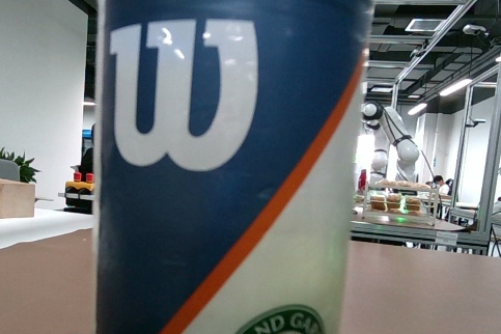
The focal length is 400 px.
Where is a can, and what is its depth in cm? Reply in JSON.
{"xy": [224, 216], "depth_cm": 8.2}
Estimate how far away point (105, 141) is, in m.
0.090
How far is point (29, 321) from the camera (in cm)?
39.3
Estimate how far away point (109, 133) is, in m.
0.088
